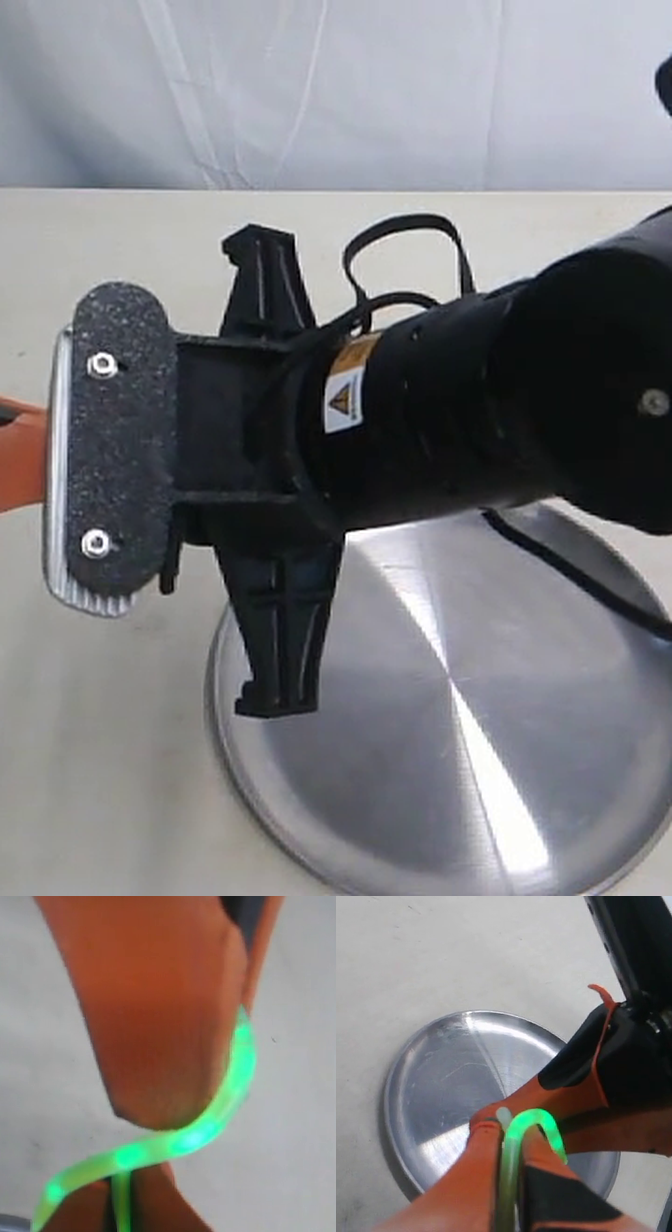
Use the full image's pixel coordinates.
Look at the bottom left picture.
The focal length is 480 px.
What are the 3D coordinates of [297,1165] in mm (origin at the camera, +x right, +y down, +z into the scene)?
(119, 95, 466)

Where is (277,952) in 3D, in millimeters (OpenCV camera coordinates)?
(119, -122, 542)

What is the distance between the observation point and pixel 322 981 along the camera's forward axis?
1.897ft

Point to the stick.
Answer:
(194, 1133)

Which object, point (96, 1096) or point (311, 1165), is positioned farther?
point (311, 1165)

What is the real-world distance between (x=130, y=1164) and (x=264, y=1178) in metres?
0.35

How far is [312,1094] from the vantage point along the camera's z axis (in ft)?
1.67

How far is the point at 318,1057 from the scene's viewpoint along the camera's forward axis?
1.756 ft

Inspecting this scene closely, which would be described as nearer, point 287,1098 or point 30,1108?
point 30,1108

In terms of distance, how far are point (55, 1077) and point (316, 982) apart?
0.36 meters

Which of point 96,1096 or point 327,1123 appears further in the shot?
point 327,1123

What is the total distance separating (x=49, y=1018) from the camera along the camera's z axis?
34.8 cm

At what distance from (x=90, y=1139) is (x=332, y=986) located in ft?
1.25

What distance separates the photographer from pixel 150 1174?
0.341 ft

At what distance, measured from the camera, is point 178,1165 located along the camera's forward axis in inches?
15.09

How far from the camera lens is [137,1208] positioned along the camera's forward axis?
0.299 ft

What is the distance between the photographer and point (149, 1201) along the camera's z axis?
0.302ft

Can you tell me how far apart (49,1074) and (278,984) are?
0.29 m
